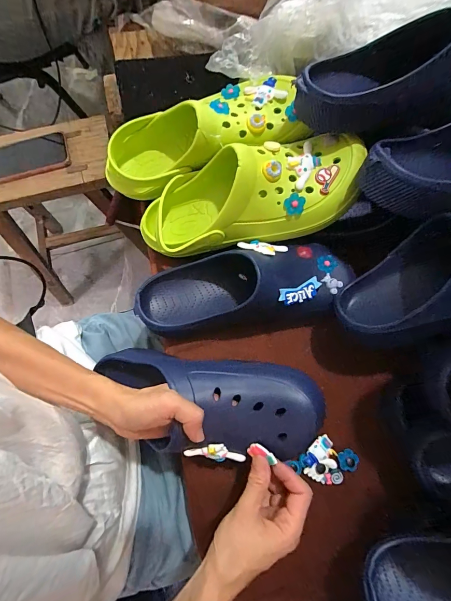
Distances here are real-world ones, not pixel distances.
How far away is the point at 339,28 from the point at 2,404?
1.827 feet

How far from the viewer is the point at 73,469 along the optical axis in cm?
31.8

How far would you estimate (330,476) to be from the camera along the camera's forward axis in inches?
15.44

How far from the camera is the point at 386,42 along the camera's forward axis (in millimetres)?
349

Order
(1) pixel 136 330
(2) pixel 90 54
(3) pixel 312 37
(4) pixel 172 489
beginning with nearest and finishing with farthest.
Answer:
(3) pixel 312 37 < (4) pixel 172 489 < (1) pixel 136 330 < (2) pixel 90 54

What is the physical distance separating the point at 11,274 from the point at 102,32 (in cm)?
86.4

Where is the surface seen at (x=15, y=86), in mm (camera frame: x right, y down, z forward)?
(-892, -910, 1368)

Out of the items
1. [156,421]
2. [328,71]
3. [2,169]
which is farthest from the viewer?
[2,169]

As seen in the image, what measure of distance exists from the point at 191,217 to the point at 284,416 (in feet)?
0.965

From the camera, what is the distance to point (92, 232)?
3.289 ft

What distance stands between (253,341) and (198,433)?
0.560 feet

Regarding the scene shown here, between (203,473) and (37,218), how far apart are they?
0.945 meters

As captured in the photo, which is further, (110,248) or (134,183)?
(110,248)

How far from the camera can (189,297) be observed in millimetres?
424

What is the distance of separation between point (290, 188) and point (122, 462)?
41.7cm

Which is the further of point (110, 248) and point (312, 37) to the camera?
point (110, 248)

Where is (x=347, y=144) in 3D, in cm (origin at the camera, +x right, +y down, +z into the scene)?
(14.5, -18.6, 38.3)

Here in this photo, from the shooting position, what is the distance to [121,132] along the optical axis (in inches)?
17.90

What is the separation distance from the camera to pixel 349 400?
43.6 centimetres

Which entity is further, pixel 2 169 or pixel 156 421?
pixel 2 169

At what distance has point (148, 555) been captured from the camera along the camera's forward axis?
1.460ft

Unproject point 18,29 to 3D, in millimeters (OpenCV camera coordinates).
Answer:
(-485, -637, 755)

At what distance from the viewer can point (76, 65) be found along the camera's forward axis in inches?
55.17
